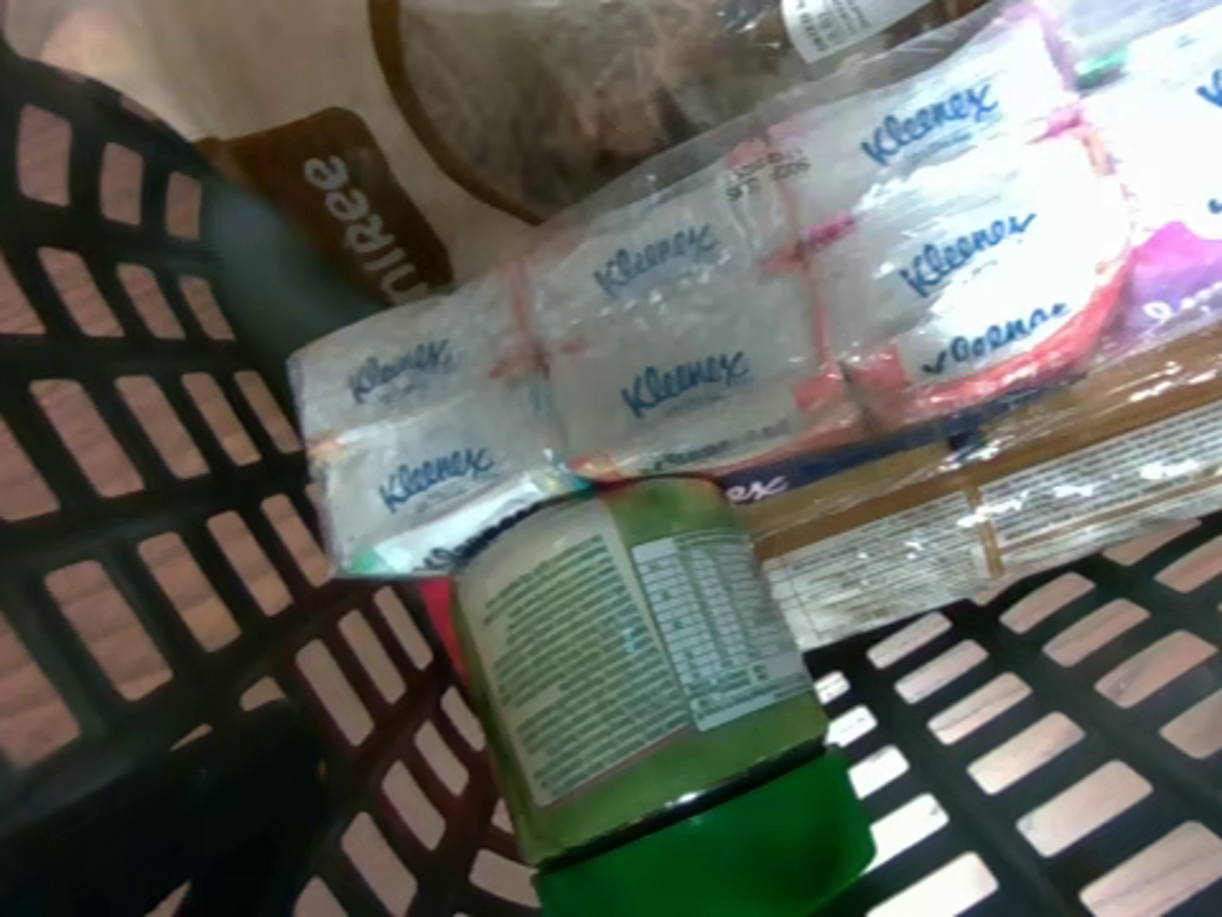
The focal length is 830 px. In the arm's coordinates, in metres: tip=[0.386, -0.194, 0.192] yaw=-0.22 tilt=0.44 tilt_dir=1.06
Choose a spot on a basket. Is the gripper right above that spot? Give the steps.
Basket: at (133, 638)
Where the gripper would land: (677, 647)
Error right in the image: about -0.095 m
Error up in the image: about -0.001 m
Image right, in the arm's axes = (cos(yaw), sin(yaw)) = (cos(-0.22), sin(-0.22)) = (0.976, -0.218)
Image up, in the arm's axes = (-sin(yaw), cos(yaw)) = (0.218, 0.976)
Move = error right * image right + error up * image up = -0.095 * (0.976, -0.218) + (-0.001) * (0.218, 0.976) = (-0.093, 0.020) m
Target = tip + move = (0.386, -0.194) + (-0.093, 0.020) = (0.293, -0.174) m
Distance to move = sqrt((-0.093)^2 + 0.020^2) = 0.095 m
Lined up (within 0.02 m)? 0.095 >= 0.02, so no
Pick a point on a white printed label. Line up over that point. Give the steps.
White printed label: at (897, 569)
Where the gripper would land: (677, 647)
Error right in the image: about 0.061 m
Error up in the image: about 0.001 m
Image right, in the arm's axes = (cos(yaw), sin(yaw)) = (cos(-0.22), sin(-0.22)) = (0.976, -0.218)
Image up, in the arm's axes = (-sin(yaw), cos(yaw)) = (0.218, 0.976)
Move = error right * image right + error up * image up = 0.061 * (0.976, -0.218) + 0.001 * (0.218, 0.976) = (0.060, -0.012) m
Target = tip + move = (0.386, -0.194) + (0.060, -0.012) = (0.446, -0.206) m
Distance to move = sqrt(0.060^2 + (-0.012)^2) = 0.061 m
Lined up before moving (within 0.02 m)? 0.061 >= 0.02, so no
